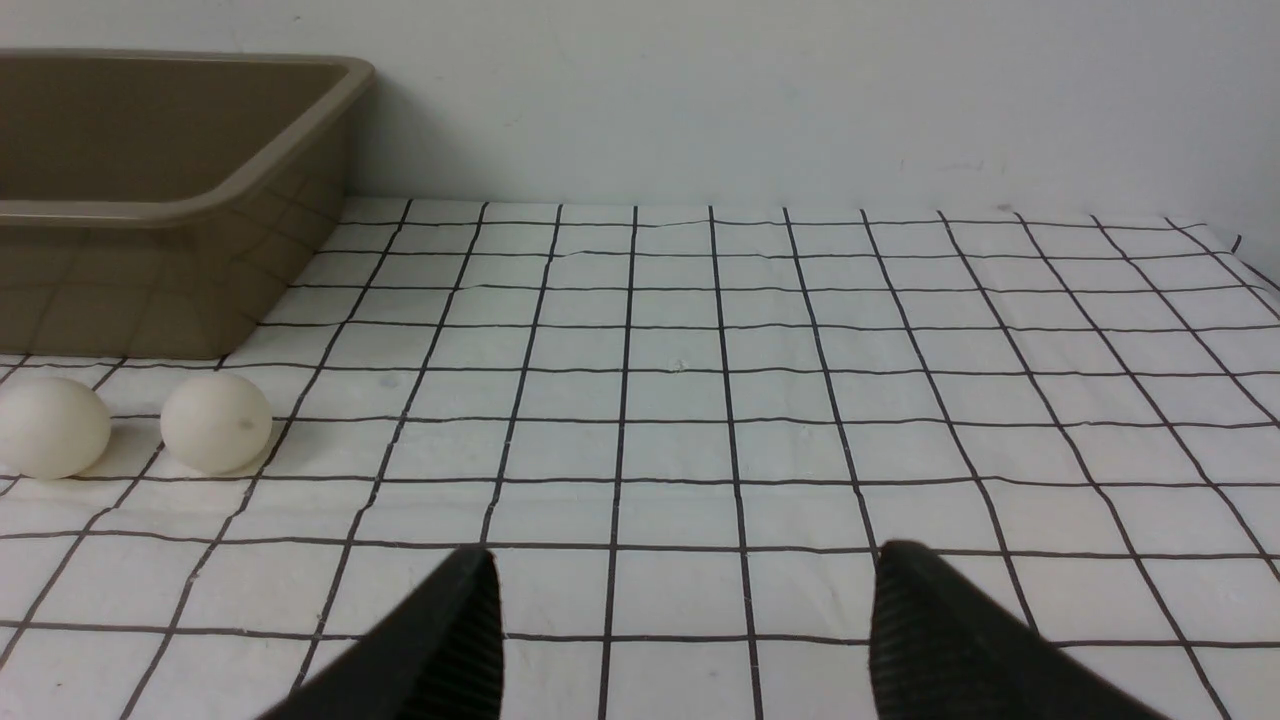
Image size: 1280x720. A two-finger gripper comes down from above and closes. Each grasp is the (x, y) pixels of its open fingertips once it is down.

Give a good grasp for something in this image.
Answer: [[146, 493], [307, 398]]

